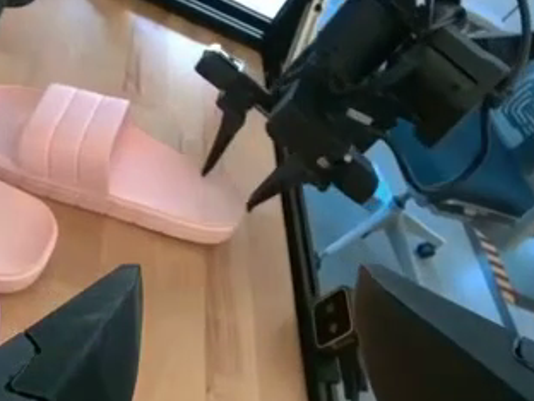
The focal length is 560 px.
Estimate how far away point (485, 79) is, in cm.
39.5
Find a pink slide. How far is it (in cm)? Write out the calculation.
Location: (52, 137)
Edges: (88, 208), (122, 100)
Span in pixels = √((122 − 88)² + (208 − 100)²) = 113 px
Actual span ≈ 9.3 cm
Distance = focal length × actual span ÷ span in pixels = 560 × 9.3 ÷ 113 = 46.1 cm
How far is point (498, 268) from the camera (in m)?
2.48
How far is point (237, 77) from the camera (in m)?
0.46
